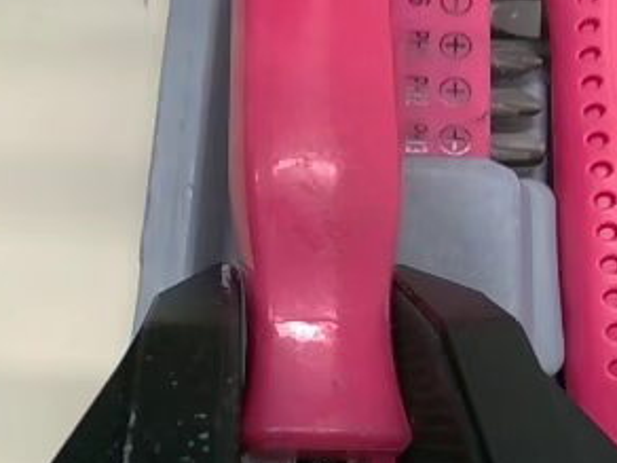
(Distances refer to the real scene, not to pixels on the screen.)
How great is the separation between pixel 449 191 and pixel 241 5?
42 millimetres

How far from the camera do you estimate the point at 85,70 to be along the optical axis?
0.489ft

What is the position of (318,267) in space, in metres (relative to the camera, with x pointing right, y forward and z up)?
(0.001, 0.086, -0.004)

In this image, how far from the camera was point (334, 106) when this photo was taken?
0.09 meters

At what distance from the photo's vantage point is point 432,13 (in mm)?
131

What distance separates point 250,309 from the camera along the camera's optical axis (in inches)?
3.38

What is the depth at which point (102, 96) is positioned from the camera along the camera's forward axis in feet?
0.48

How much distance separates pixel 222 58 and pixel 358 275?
0.185 ft

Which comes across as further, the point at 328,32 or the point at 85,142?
the point at 85,142

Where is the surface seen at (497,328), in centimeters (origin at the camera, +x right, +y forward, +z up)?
(1.7, 7.8, -0.9)

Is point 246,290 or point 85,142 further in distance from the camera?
point 85,142

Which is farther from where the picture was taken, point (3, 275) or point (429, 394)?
point (3, 275)

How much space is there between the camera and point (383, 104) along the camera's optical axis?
95 millimetres

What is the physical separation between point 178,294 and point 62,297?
0.194ft

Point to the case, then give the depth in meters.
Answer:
(187, 72), 0.125 meters

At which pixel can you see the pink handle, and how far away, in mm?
(309, 94), 93 mm

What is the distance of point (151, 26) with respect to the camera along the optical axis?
151 mm

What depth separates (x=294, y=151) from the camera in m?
0.09

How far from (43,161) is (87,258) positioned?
21 mm
